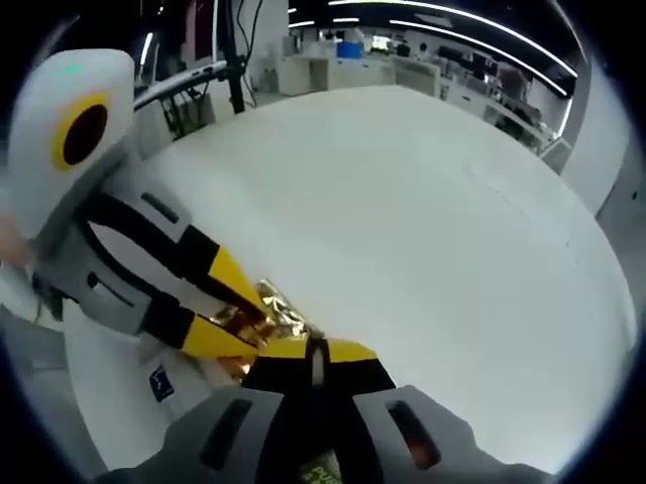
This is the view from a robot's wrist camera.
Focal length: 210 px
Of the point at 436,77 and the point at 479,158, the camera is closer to the point at 479,158.
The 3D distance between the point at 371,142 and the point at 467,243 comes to 8 inches.
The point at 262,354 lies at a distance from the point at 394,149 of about 12 inches.
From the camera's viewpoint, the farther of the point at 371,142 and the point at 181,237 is the point at 371,142.
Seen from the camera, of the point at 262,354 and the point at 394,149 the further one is the point at 394,149.
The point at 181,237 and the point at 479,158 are 18 inches apart.
